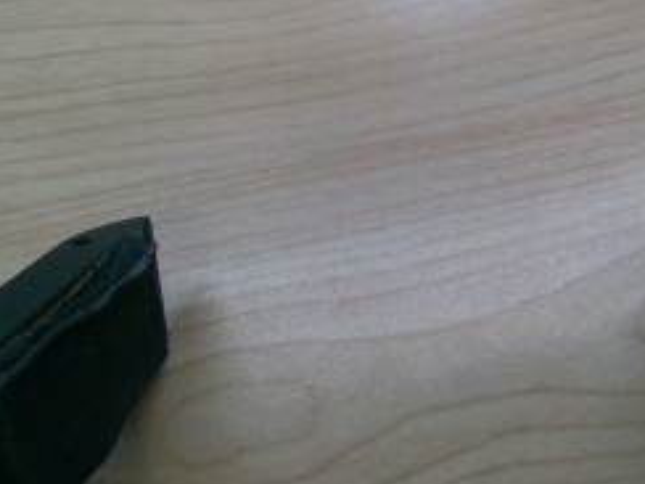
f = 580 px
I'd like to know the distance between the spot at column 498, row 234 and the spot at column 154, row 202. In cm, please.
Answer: 6.5cm
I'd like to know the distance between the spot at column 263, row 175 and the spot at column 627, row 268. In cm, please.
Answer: 7.0cm
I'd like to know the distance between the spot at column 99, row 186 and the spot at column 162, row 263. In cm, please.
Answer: 2.2cm
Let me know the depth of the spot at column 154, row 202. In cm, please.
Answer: 11.3cm
